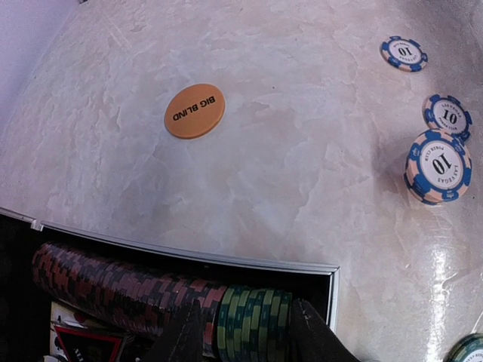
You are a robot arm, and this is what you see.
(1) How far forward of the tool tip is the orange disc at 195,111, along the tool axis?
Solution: ~13.6 centimetres
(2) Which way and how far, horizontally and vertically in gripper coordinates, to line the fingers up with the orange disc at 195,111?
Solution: left: 3.6 centimetres and up: 4.9 centimetres
